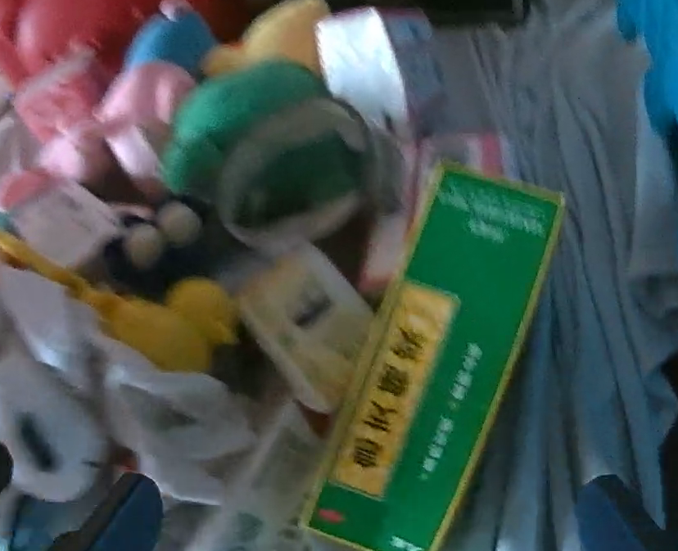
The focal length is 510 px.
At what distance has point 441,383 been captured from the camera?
6.92 inches

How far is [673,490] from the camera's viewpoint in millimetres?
180

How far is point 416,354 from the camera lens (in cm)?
18.1

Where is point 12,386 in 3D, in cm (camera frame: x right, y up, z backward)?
(-13.3, -4.1, -17.1)

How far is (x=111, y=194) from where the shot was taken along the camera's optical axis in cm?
35.6

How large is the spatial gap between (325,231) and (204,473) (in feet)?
0.44

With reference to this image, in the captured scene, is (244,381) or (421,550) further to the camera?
(244,381)

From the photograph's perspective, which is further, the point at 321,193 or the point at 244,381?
the point at 321,193

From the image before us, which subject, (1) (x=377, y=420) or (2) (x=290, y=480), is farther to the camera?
(2) (x=290, y=480)

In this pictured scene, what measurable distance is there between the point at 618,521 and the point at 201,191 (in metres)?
0.26

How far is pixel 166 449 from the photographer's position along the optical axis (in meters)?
0.18

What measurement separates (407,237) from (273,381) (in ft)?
0.32

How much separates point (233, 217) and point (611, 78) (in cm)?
33.1

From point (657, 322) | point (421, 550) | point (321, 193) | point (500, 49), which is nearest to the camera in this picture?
point (421, 550)

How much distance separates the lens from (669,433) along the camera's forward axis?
0.20 meters

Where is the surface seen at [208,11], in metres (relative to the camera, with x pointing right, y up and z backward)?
(-0.137, 0.274, -0.460)

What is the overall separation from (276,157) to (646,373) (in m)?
0.23

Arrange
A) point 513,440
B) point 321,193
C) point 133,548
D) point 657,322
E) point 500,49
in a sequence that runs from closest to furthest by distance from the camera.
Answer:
point 133,548 < point 513,440 < point 657,322 < point 321,193 < point 500,49

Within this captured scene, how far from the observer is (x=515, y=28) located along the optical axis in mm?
462

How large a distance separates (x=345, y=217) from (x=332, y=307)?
56mm

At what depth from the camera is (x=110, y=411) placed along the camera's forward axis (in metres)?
0.18

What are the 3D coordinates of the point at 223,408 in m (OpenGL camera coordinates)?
(-0.048, -0.054, -0.202)

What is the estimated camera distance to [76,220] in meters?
0.30
